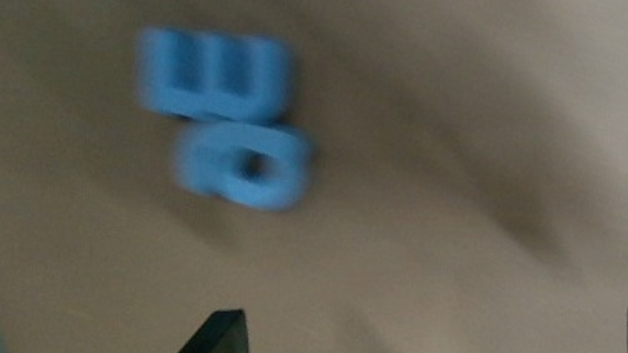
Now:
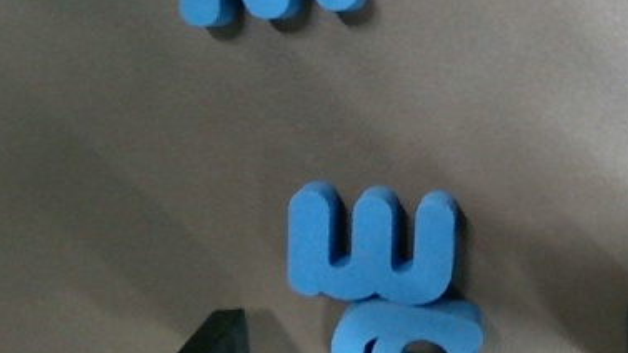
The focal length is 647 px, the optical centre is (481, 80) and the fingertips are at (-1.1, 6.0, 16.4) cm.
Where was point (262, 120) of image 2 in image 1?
out of view
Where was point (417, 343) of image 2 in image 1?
[250, 154]
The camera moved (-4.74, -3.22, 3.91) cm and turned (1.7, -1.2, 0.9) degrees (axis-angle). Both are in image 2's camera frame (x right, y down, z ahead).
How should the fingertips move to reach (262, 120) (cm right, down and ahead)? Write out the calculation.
In image 1: out of view, so can't triangulate
Depth ≈ 14.6 cm
Right of the camera = (x − centre x) × depth ÷ focal length = (262 − 481) × 14.6 ÷ 647 = -4.9 cm
Down from the camera = (y − centre y) × depth ÷ focal length = (120 − 80) × 14.6 ÷ 647 = 0.9 cm
From the fingertips = (right, down, depth) − fingertips = (-4.9, 0.9, 14.6) − (-1.1, 6.0, 16.4) = (-3.8, -5.1, -1.8) cm
Between the fingers? no
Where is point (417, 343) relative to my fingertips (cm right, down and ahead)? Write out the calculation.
In image 1: (250, 154)
Lens distortion: small
Corrected for the turn = (250, 154) rotated by (-1.7, 1.2, -0.9) degrees = (266, 176)
Shift in y = 176 − 343 = -167 px
Pixels from centre = 176 − 80 = 96 px
Depth = (focal length × move down − pixels from centre × move ahead) ÷ shift = (647 × (-3.22) − 96 × 3.91) ÷ (-167) = (-2083.34 − 375.36) ÷ (-167) = -2458.7 ÷ (-167) = 14.7 cm
Right of the camera = (x − centre x) × depth ÷ focal length = (417 − 481) × 14.7 ÷ 647 = -1.5 cm
Down from the camera = (y − centre y) × depth ÷ focal length = (343 − 80) × 14.7 ÷ 647 = 6.0 cm
From the fingertips = (right, down, depth) − fingertips = (-1.5, 6.0, 14.7) − (-1.1, 6.0, 16.4) = (-0.4, 0.0, -1.7) cm
Between the fingers? yes
